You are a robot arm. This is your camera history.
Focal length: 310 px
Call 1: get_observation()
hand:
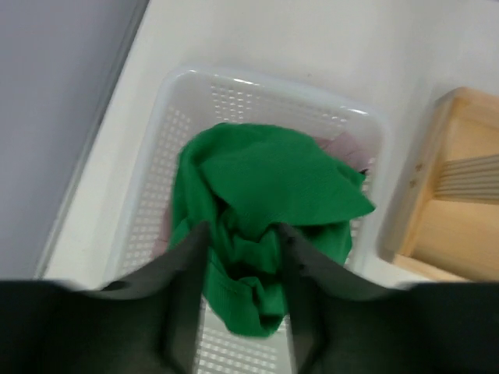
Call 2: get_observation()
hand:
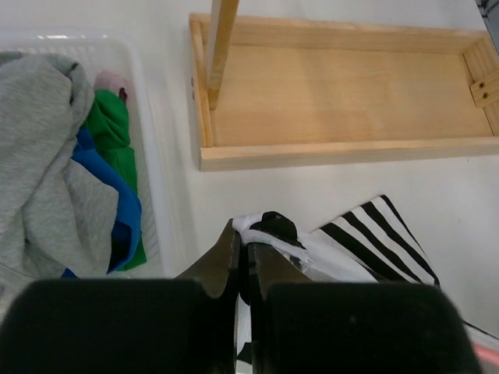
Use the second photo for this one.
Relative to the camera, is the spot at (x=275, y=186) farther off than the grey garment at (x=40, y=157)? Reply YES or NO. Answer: YES
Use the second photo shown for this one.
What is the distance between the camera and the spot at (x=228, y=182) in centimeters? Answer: It's about 43.8 centimetres away.
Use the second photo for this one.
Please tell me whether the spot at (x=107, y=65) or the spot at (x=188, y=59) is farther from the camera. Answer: Looks like the spot at (x=188, y=59).
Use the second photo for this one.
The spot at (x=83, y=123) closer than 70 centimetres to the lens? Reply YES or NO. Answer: YES
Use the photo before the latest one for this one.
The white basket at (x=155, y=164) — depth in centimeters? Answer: That's 35.2 centimetres.
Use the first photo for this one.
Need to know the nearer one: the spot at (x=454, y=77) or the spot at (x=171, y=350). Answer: The spot at (x=171, y=350) is the nearer one.
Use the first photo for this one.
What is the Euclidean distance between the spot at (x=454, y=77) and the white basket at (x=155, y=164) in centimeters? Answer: I'd say 42.3 centimetres.
